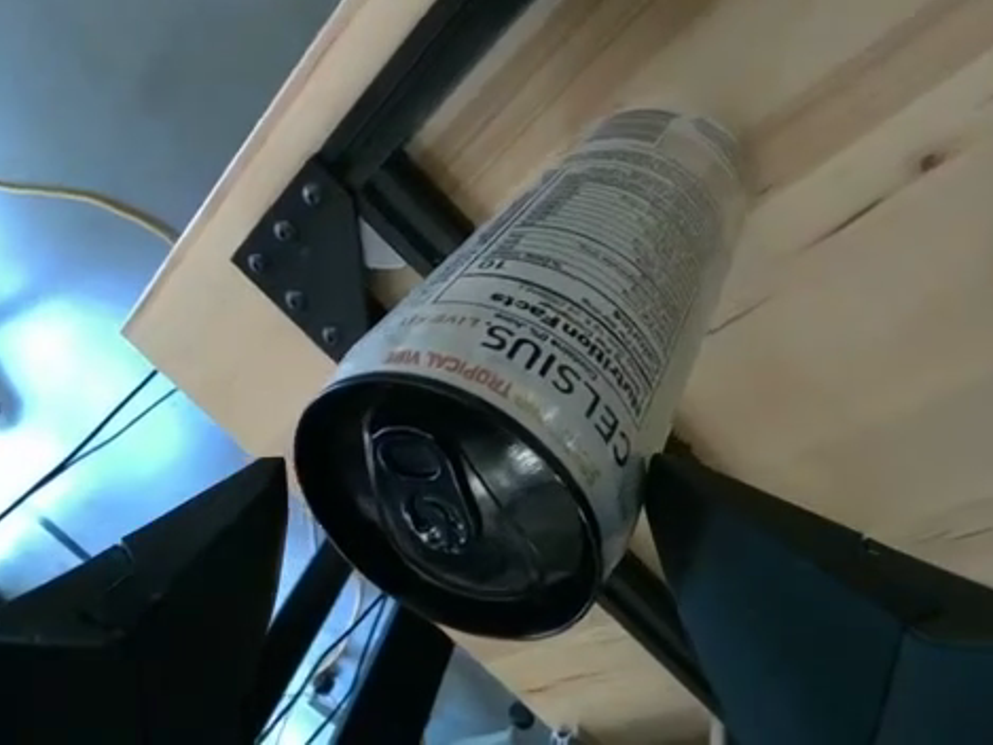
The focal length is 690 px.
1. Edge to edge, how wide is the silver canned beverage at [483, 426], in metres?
0.048 m
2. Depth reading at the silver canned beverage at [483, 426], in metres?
0.094 m
